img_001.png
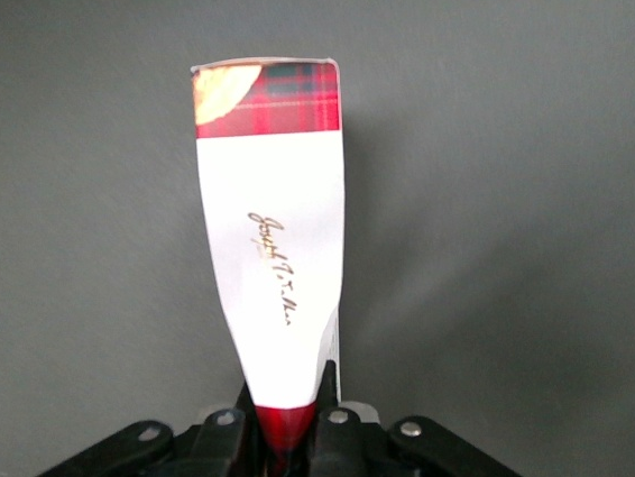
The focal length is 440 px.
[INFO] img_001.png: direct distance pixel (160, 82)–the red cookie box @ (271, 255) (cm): 13.8
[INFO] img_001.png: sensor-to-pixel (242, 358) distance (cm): 10.9
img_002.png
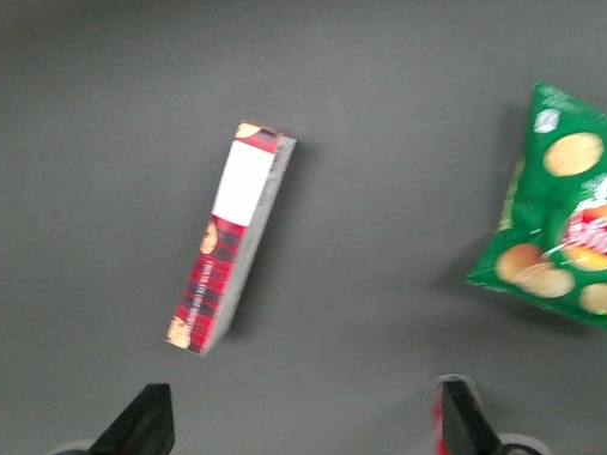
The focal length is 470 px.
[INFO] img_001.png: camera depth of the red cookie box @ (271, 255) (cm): 10.1
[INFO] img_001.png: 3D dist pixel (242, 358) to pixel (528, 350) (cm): 14.3
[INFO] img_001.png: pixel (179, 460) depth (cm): 10.4
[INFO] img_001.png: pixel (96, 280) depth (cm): 21.1
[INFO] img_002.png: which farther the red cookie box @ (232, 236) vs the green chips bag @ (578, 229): red cookie box
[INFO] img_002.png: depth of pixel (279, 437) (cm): 54.5
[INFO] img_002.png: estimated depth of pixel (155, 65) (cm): 52.2
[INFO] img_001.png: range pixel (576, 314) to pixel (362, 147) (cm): 12.0
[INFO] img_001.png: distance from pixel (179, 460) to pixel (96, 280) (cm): 13.3
